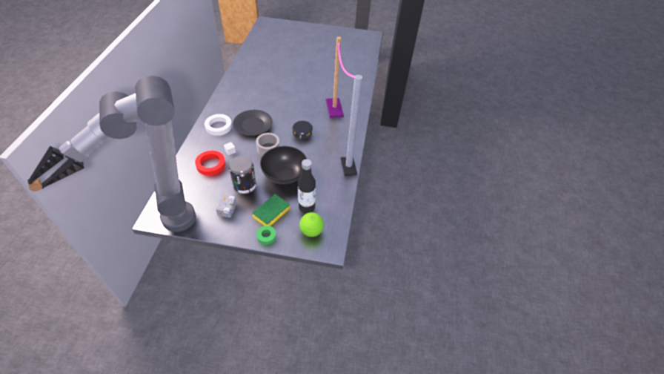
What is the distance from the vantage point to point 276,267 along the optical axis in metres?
2.109

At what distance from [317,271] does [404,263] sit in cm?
46.6

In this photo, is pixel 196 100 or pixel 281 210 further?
pixel 196 100

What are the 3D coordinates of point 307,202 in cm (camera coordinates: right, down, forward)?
(-8.6, 5.5, 140.8)

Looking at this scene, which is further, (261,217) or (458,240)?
(458,240)

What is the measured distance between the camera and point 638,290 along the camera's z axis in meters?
2.115

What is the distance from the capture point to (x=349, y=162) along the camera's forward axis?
1.573 m

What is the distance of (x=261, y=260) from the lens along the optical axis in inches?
83.99

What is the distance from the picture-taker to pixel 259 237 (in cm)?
135.7

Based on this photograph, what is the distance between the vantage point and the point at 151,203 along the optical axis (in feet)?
4.765

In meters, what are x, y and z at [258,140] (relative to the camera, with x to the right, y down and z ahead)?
(-0.294, -0.185, 1.620)

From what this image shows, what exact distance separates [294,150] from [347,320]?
88.8 cm

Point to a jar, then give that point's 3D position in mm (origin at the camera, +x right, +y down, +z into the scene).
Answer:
[242, 174], at (-312, -43, 1421)

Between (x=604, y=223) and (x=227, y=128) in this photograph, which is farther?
(x=604, y=223)

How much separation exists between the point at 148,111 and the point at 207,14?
1.543m

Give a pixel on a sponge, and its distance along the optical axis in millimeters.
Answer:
(271, 210), 1425 millimeters

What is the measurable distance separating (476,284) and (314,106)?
4.007 ft

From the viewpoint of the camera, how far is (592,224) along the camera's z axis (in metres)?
2.382

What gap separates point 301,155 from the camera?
5.171 ft
